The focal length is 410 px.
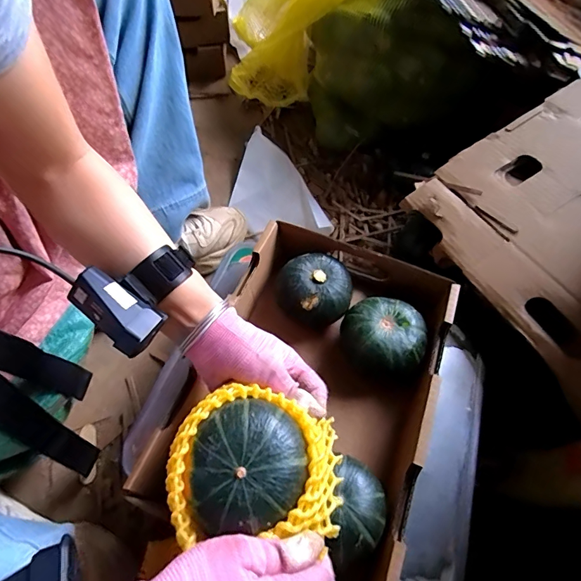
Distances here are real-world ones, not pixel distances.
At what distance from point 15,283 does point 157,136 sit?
0.732 feet

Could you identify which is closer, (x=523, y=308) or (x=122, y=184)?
(x=122, y=184)

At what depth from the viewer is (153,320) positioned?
321 millimetres

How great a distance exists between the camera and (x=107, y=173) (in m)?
0.34

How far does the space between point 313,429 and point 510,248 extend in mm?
325

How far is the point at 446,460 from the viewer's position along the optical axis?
417 millimetres

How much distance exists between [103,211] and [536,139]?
1.731 feet

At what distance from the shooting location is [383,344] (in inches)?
16.14

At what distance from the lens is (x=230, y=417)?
31.0 cm

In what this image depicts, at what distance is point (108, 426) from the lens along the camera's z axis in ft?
1.74

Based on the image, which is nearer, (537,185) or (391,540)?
(391,540)

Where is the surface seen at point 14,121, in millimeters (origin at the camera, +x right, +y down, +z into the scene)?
(-180, -110, 260)

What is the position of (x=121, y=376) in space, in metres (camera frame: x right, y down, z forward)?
(-0.229, 0.115, 0.565)

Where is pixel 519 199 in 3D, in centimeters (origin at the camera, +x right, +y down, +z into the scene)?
(28.2, -11.2, 49.2)

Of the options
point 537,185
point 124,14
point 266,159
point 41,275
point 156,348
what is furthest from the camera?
point 266,159

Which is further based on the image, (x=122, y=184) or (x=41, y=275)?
(x=41, y=275)

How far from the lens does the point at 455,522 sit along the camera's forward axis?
39.7cm

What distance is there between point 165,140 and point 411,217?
0.40 metres

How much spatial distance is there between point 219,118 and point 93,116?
433 millimetres

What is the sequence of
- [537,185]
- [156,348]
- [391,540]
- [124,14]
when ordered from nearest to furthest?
[391,540]
[124,14]
[537,185]
[156,348]

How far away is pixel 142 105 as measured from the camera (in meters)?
0.43

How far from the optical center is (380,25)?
0.58 meters

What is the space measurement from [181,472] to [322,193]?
0.52 m
